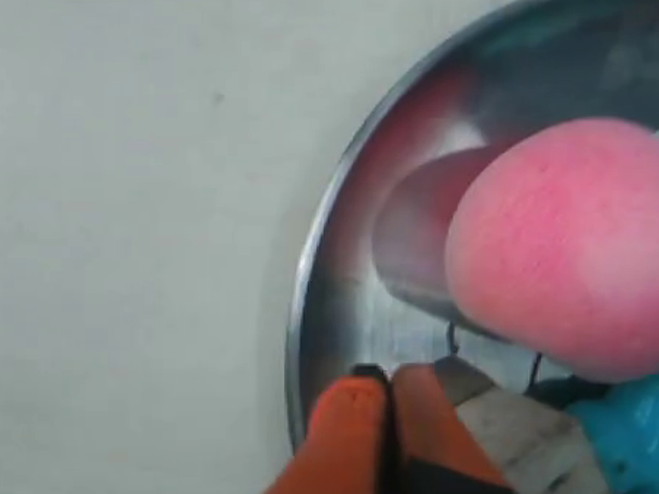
how much to move the arm left or right and up or down so it lines up with the cube at (548, 449)
Use centimeters. Use signs: + is right and down.
[4.3, 5.3]
From the fingertips, how far forward (along the gripper axis) is the cube at (548, 449) in centimeters?
6.1
